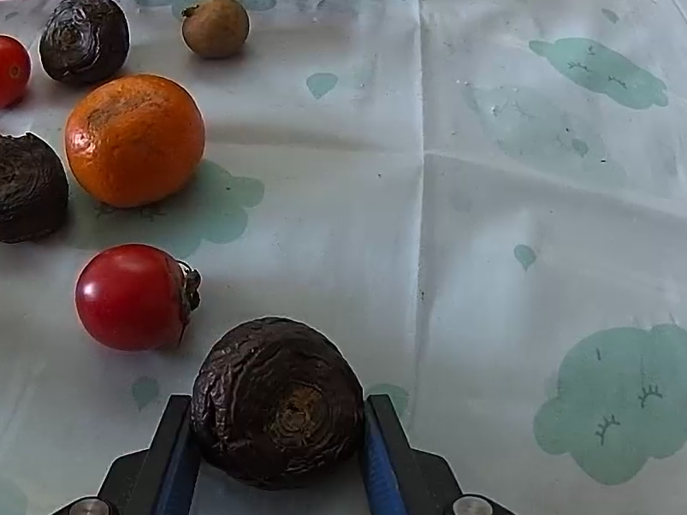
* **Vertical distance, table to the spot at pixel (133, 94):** 3 centimetres
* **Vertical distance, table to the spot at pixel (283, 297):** 0 centimetres
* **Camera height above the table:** 13 centimetres
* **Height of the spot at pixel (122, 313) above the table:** 2 centimetres
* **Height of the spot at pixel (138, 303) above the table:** 2 centimetres
